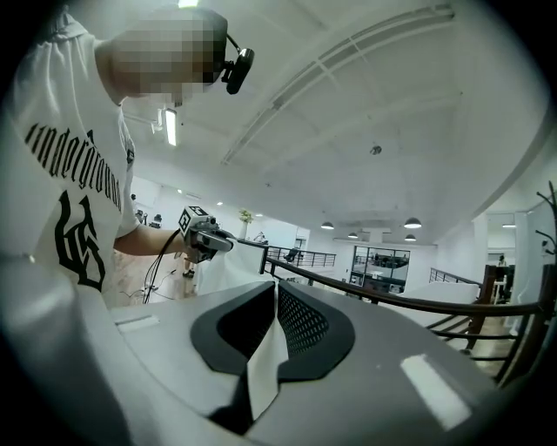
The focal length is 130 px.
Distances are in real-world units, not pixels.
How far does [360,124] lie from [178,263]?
18.045ft

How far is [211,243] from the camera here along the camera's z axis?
1.002ft

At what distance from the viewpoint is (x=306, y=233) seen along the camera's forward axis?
6.387m

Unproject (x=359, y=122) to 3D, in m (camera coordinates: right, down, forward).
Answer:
(1.538, -1.828, 1.954)

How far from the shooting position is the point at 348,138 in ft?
7.929

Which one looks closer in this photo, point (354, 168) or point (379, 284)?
point (354, 168)

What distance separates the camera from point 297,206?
18.442 ft

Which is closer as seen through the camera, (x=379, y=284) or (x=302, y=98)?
(x=302, y=98)

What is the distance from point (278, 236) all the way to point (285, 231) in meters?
0.457

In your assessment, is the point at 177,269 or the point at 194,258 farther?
the point at 177,269

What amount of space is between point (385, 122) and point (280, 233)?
18.314 feet

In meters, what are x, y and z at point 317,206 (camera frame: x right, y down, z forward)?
(1.780, -0.533, 6.022)

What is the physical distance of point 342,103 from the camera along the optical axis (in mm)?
1694

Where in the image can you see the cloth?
(223, 272)

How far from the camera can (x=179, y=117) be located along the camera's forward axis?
217.5cm

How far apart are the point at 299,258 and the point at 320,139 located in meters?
5.165

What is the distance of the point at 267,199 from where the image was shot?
5085mm

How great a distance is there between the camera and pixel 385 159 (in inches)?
102.66
